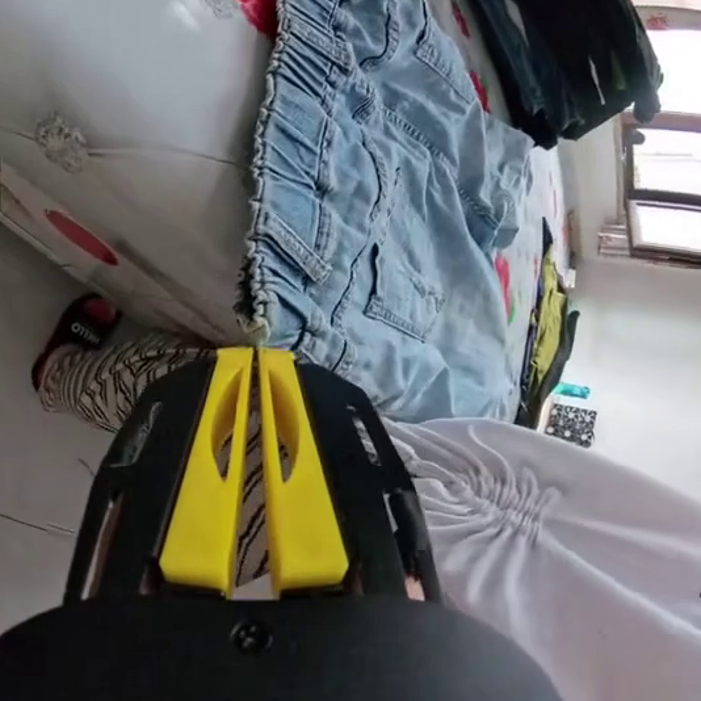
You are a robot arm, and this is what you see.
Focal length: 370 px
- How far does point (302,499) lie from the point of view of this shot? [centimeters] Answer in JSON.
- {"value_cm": 7.4}
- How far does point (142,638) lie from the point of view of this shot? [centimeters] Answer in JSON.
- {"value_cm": 3.9}
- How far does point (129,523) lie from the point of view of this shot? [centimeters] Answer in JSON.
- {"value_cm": 5.8}
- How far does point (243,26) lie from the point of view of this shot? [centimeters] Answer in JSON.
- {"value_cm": 18.0}
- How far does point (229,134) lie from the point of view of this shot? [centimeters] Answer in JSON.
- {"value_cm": 18.6}
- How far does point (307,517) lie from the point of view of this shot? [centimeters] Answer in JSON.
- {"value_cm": 7.0}
